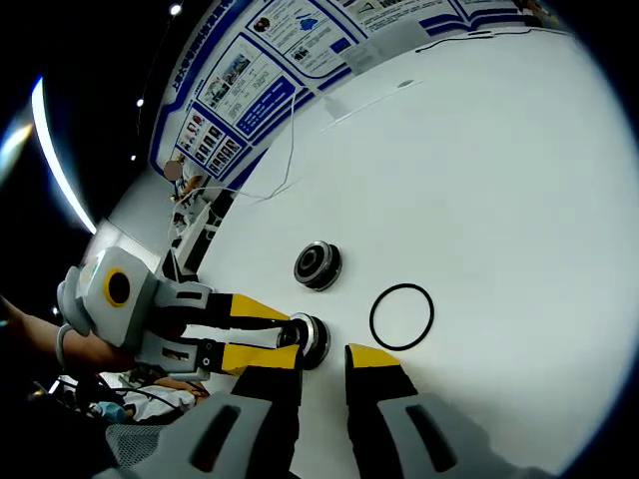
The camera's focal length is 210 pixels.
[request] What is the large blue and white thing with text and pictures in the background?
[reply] It is a display board or poster.
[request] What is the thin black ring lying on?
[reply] On the white table
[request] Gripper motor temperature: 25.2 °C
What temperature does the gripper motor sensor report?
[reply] The gripper motor temperature is 25.2 °C.
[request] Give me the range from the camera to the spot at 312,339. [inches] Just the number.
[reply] 5.3
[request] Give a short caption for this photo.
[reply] Yellow-tipped grippers working with small round parts
